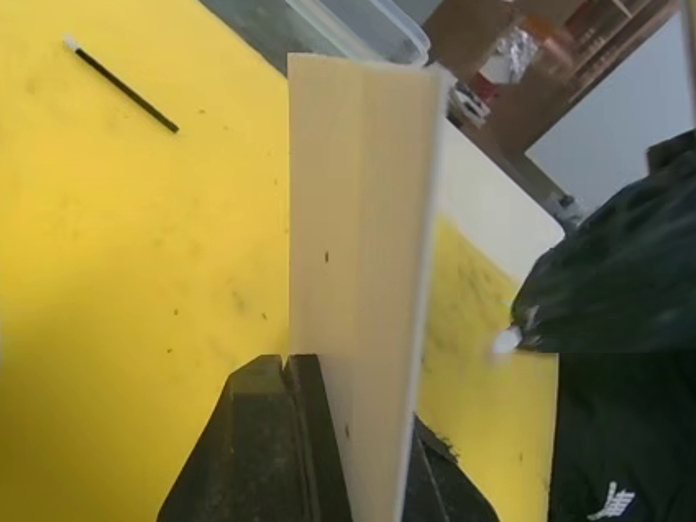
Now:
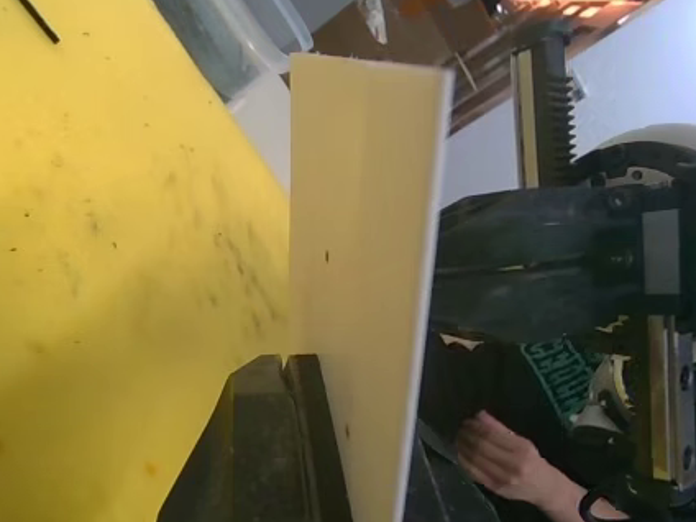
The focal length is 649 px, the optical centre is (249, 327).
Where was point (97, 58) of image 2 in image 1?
[216, 131]
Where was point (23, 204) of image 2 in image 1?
[170, 302]
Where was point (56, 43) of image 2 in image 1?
[176, 132]
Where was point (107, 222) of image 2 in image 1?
[251, 296]
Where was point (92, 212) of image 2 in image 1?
[235, 290]
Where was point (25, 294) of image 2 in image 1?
[185, 392]
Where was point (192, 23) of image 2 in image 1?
hidden
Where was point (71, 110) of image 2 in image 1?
[200, 194]
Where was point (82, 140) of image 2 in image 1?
[215, 220]
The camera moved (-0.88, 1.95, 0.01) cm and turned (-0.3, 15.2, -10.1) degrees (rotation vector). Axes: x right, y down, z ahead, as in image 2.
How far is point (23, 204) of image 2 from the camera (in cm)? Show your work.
In image 1: (170, 302)
Lens distortion: small
With the camera's turn undone = (170, 302) rotated by (0.3, -15.2, 10.1) degrees = (-8, 266)
Parallax in y = 266 - 204 = 62 px
Pixels from centre = 266 - 327 = -61 px
Depth = (focal length * move down - pixels from centre * move ahead) / parallax = (649 * 1.95 - (-61) * 0.01) / 62 = (1265.55 - (-0.61)) / 62 = 1266.16 / 62 = 20.4 cm
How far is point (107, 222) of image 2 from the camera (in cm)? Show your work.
In image 1: (251, 296)
Lens distortion: small
With the camera's turn undone = (251, 296) rotated by (0.3, -15.2, 10.1) degrees = (82, 277)
Parallax in y = 277 - 222 = 55 px
Pixels from centre = 277 - 327 = -50 px
Depth = (focal length * move down - pixels from centre * move ahead) / parallax = (649 * 1.95 - (-50) * 0.01) / 55 = (1265.55 - (-0.5)) / 55 = 1266.05 / 55 = 23.0 cm
